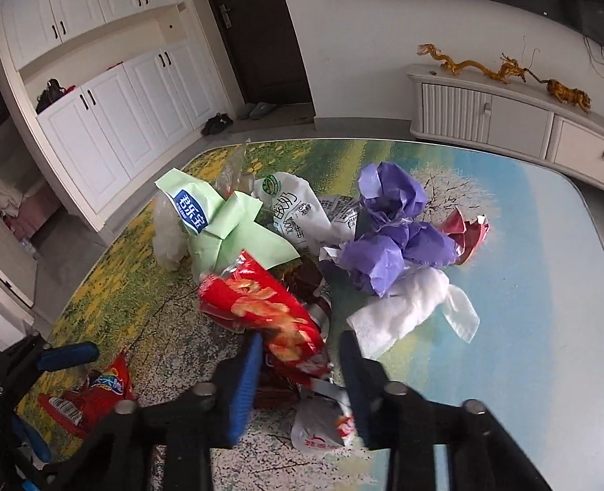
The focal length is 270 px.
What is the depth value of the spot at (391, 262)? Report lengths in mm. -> 131
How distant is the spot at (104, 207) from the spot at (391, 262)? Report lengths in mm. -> 1994
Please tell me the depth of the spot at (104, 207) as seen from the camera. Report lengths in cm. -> 150.2
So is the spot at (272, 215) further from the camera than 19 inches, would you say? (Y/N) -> N
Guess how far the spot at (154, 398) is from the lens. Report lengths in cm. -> 14.9
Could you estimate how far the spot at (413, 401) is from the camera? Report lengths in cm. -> 6.7
